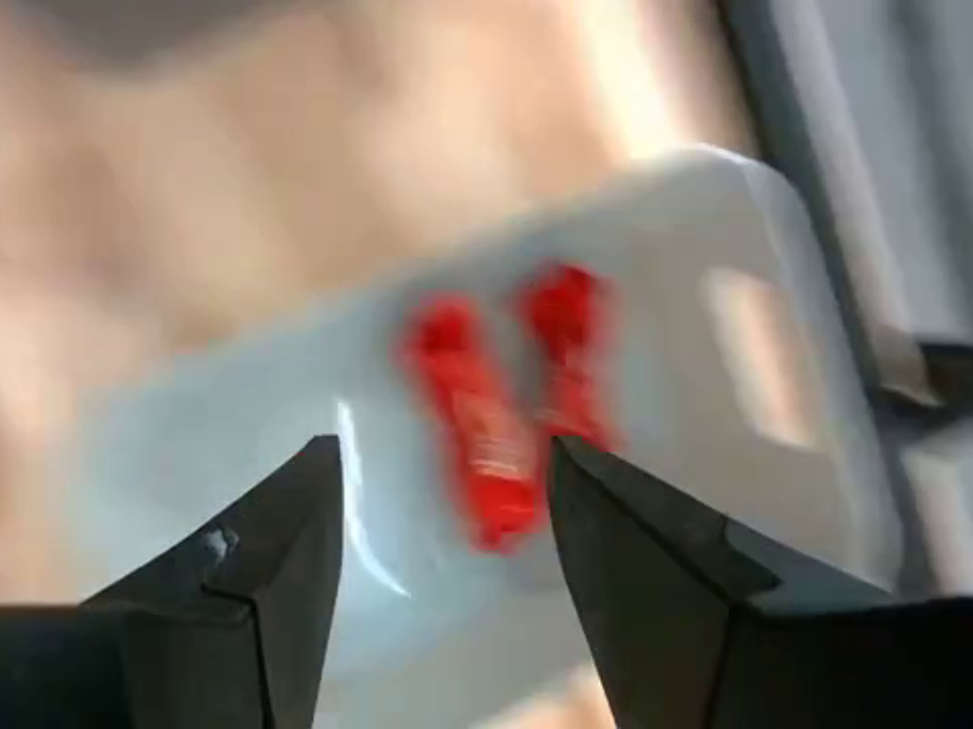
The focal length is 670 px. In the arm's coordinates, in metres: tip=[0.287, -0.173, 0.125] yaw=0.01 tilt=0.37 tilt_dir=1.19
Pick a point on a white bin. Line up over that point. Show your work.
White bin: at (729, 404)
Spot straight below the gripper: (377, 403)
Gap right in the picture ≈ 0.115 m
Gap up in the picture ≈ 0.001 m
Picture right, in the arm's axes = (cos(yaw), sin(yaw)) = (cos(0.01), sin(0.01)) = (1.000, 0.010)
Picture up, in the arm's axes = (-sin(yaw), cos(yaw)) = (-0.010, 1.000)
Move = gap right × picture right + gap up × picture up = 0.115 × (1.000, 0.010) + 0.001 × (-0.010, 1.000) = (0.115, 0.002) m
Goal = tip + move = (0.287, -0.173) + (0.115, 0.002) = (0.402, -0.171) m
Length of the move = √(0.115² + 0.002²) = 0.115 m
Lined up before the move (within 0.02 m)? 0.115 ≥ 0.02, so no
